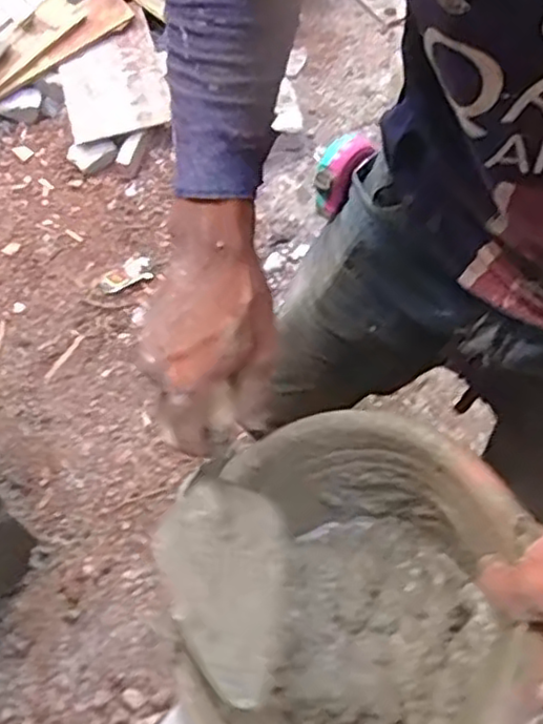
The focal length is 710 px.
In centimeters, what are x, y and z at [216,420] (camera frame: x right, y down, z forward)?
(-3.6, 3.6, 46.5)

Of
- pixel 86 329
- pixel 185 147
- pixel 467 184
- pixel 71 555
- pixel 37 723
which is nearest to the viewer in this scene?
pixel 185 147

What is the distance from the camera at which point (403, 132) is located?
52.3 cm

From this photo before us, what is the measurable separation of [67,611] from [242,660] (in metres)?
0.81

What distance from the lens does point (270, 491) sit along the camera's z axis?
0.59 m

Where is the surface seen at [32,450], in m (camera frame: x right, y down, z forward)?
(-0.436, 0.156, 1.294)

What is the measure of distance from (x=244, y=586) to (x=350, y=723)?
14.9cm

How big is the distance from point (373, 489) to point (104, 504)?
74.8cm

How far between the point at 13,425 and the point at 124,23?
3.266 ft

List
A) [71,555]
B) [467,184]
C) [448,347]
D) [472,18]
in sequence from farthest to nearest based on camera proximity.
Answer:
[71,555], [448,347], [467,184], [472,18]

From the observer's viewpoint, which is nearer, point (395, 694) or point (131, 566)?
point (395, 694)

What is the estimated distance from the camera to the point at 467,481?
0.51 meters

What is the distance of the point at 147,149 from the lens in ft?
5.07

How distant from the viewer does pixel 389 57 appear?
5.470 feet

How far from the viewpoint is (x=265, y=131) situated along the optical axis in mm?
426

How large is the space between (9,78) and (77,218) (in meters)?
0.39

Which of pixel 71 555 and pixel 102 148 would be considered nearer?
pixel 71 555

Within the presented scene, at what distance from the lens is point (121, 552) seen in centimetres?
120.0

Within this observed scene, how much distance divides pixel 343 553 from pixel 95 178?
3.941 ft

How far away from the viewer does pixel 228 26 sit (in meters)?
0.38

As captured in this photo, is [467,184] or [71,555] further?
[71,555]

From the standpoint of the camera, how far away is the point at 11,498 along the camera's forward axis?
1274mm

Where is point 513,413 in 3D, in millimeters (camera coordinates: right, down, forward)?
(281, 56, 866)
